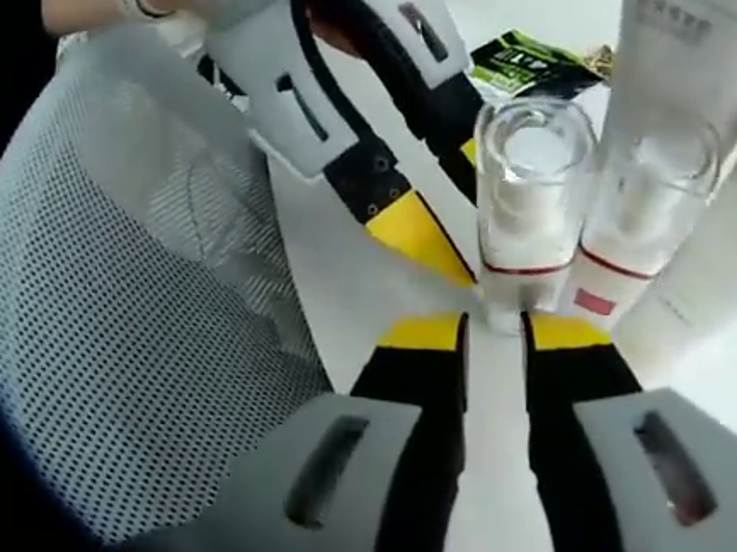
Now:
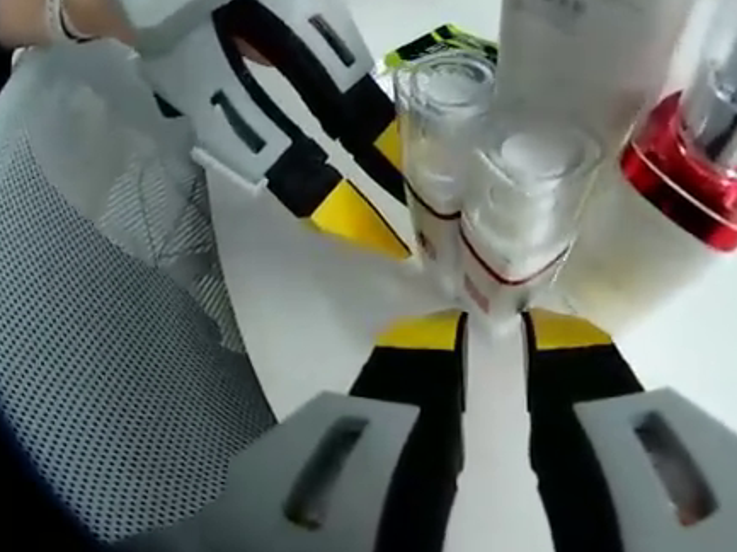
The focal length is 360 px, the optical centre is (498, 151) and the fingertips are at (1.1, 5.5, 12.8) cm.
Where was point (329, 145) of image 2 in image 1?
[407, 147]
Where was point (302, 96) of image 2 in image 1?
[388, 89]
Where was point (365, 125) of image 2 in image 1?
[453, 127]
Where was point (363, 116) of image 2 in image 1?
[452, 117]
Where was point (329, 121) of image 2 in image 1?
[415, 119]
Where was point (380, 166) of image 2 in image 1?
[464, 172]
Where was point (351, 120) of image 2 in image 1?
[439, 120]
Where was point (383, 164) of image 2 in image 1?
[467, 171]
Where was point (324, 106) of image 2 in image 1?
[411, 102]
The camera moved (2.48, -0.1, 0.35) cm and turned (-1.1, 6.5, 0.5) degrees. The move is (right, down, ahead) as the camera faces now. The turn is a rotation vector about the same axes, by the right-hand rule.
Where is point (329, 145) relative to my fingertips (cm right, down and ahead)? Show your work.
In image 1: (407, 147)
Lens distortion: too large to triangulate
Depth by eye ≈ 23.5 cm
Right of the camera ≈ -12.0 cm
Down from the camera ≈ -0.4 cm
From the fingertips = (right, down, depth) - fingertips = (-12.0, -0.4, 23.5) - (1.1, 5.5, 12.8) = (-13.1, -5.9, 10.7) cm
Between the fingers? no
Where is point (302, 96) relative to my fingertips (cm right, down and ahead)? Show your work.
In image 1: (388, 89)
Lens distortion: too large to triangulate
Depth by eye ≈ 13.7 cm
Right of the camera ≈ -8.5 cm
Down from the camera ≈ -2.4 cm
From the fingertips = (right, down, depth) - fingertips = (-8.5, -2.4, 13.7) - (1.1, 5.5, 12.8) = (-9.6, -7.9, 0.9) cm
Between the fingers? no
